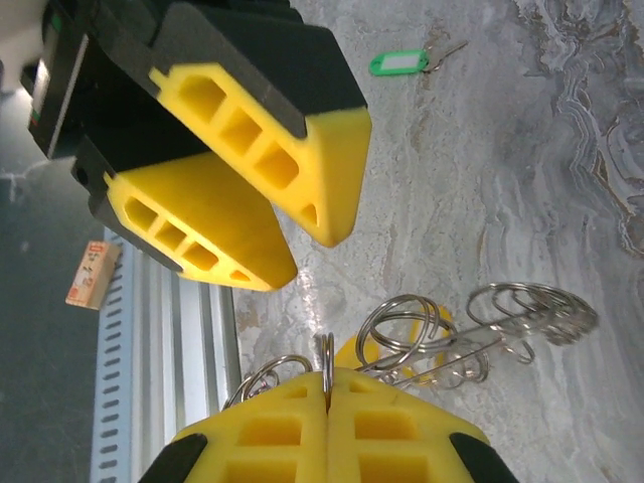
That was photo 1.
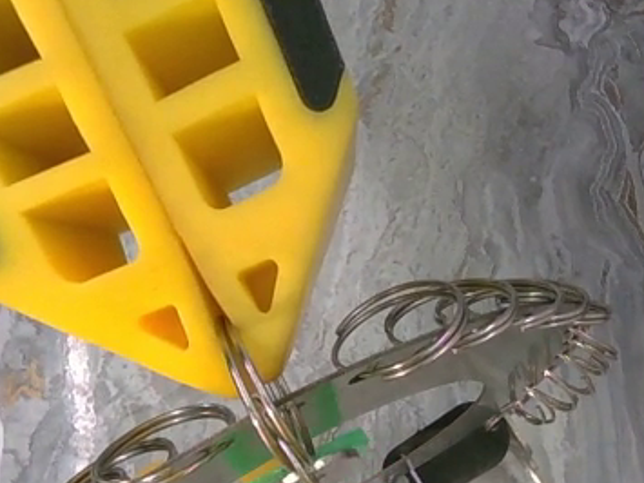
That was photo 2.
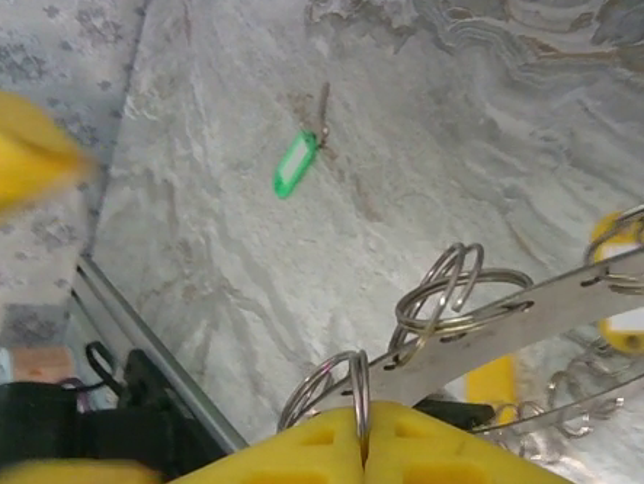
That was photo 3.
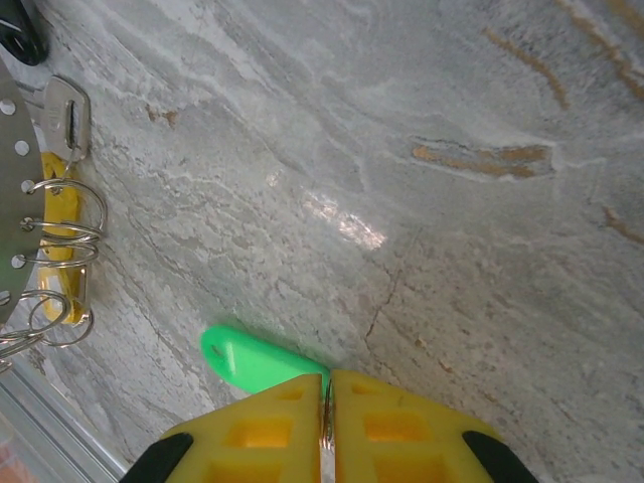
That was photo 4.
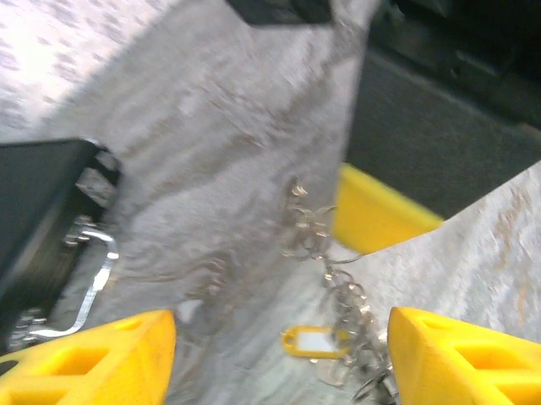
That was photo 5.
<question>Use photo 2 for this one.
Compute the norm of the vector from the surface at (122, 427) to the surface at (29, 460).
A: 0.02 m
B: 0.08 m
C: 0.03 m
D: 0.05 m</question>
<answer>C: 0.03 m</answer>
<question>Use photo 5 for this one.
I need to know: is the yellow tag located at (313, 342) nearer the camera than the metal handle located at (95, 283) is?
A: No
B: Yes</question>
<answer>B: Yes</answer>
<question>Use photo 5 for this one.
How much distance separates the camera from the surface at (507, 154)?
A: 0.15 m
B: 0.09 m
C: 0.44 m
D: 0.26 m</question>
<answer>B: 0.09 m</answer>
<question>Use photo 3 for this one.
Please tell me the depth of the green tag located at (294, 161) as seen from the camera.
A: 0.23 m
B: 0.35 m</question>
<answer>B: 0.35 m</answer>
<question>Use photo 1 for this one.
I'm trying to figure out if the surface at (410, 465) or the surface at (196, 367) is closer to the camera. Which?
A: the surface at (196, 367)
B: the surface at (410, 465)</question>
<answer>B: the surface at (410, 465)</answer>
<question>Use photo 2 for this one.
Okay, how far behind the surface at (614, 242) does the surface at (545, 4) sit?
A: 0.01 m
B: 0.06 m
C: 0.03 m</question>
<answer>B: 0.06 m</answer>
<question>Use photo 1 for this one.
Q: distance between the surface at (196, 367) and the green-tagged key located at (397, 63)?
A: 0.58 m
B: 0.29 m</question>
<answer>B: 0.29 m</answer>
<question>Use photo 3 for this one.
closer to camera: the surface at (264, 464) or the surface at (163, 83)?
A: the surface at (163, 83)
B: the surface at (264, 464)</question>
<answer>B: the surface at (264, 464)</answer>
